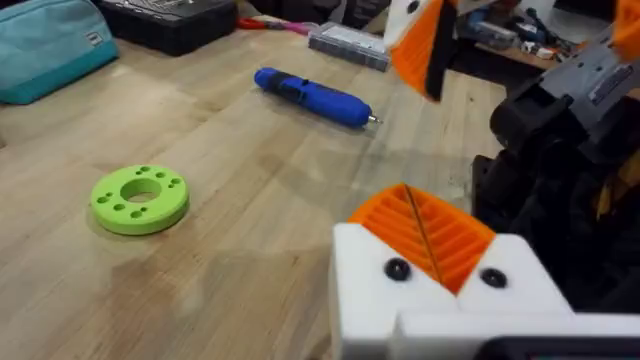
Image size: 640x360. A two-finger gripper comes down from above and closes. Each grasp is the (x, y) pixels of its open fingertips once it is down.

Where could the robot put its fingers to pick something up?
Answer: [[141, 199], [141, 250]]

